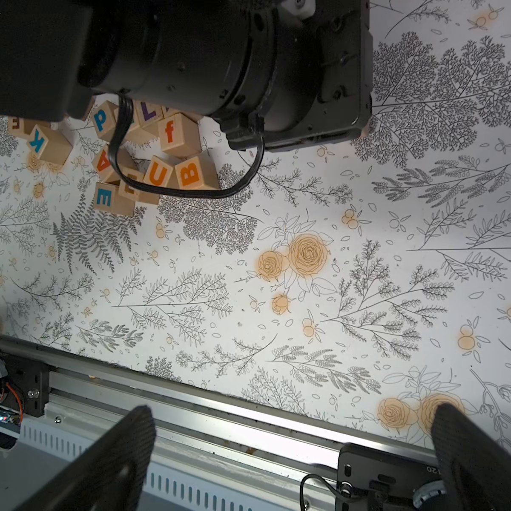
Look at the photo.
Operator: Distance-wise, which is closer to the fingertips: the flowery cloth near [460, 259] or the pale wooden block near [196, 173]?
Robot: the flowery cloth
